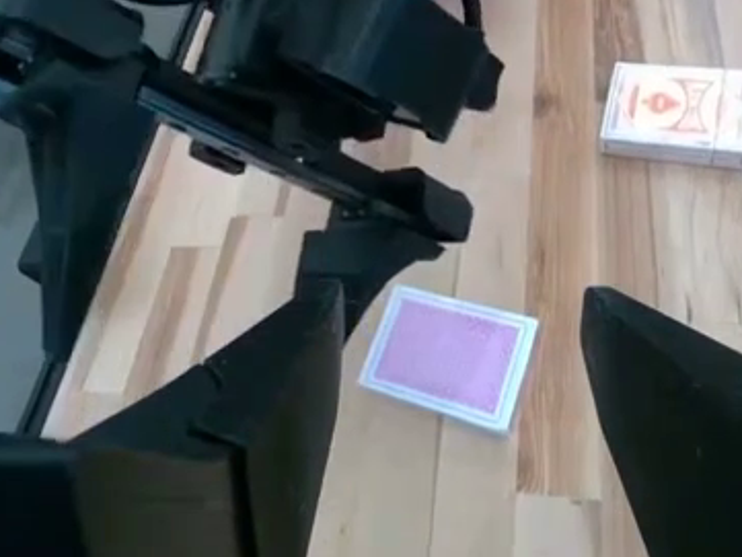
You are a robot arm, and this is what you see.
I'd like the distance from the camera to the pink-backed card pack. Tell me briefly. Somewhere near 391 mm.
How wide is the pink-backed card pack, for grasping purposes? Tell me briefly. Roughly 93 mm.
